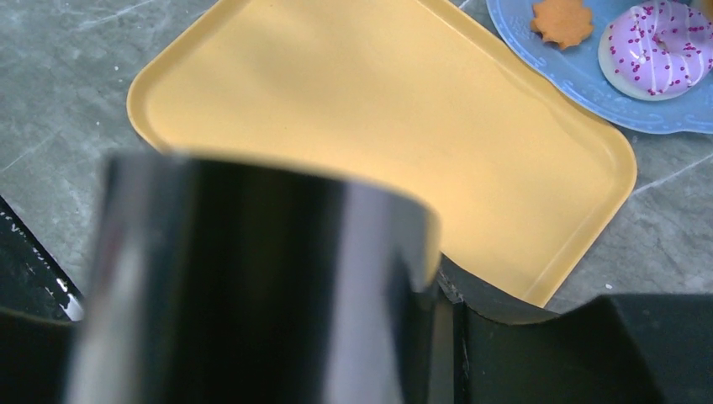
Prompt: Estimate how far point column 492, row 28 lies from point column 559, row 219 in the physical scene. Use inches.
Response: About 6.0 inches, straight-line.

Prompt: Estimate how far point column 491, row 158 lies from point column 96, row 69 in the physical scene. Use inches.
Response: About 11.8 inches, straight-line.

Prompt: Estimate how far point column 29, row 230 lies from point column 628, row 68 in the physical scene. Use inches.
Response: About 16.5 inches, straight-line.

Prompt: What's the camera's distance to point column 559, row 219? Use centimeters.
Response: Approximately 24.7 centimeters.

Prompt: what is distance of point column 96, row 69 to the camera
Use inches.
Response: Approximately 10.7 inches.

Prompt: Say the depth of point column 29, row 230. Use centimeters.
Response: That's 24.8 centimeters.

